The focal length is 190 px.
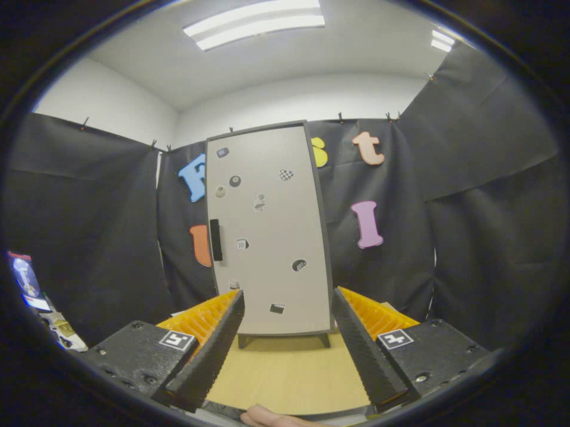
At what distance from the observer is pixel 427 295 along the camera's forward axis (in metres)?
0.820

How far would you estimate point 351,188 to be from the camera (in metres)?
1.092

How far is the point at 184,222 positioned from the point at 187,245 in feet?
0.615

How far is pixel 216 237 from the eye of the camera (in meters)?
0.563

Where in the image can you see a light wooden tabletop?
[290, 373]

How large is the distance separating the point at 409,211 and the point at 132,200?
1.792 metres

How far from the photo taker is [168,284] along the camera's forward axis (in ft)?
3.725

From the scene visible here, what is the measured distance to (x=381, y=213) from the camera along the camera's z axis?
105.7 cm

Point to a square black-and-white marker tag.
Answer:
(177,341)

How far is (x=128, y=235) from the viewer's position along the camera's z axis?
91.6 centimetres

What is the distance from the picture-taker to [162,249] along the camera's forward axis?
3.885ft

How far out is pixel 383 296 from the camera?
100.7 cm

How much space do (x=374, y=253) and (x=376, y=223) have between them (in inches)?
8.19

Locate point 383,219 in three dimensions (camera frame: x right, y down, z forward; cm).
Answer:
(60.6, 4.2, 106.3)

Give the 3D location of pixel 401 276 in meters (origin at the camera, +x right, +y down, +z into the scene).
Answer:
(0.727, 0.445, 0.972)

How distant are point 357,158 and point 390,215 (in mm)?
463

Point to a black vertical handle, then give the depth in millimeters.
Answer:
(216, 240), 562 millimeters
